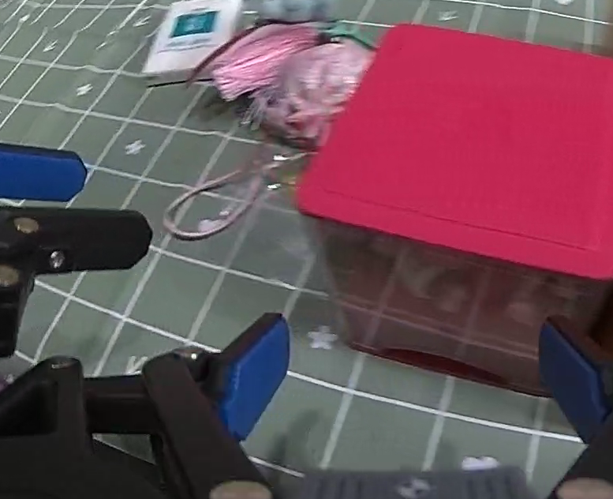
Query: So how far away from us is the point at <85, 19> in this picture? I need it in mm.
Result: 546 mm
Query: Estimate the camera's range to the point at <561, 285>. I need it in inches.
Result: 7.4 in
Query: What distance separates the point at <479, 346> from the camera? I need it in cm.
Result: 25.1 cm
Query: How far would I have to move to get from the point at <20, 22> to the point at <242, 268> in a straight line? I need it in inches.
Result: 17.6 in
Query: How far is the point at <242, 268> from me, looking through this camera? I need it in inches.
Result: 13.4 in
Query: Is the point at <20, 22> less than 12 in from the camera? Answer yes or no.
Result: no
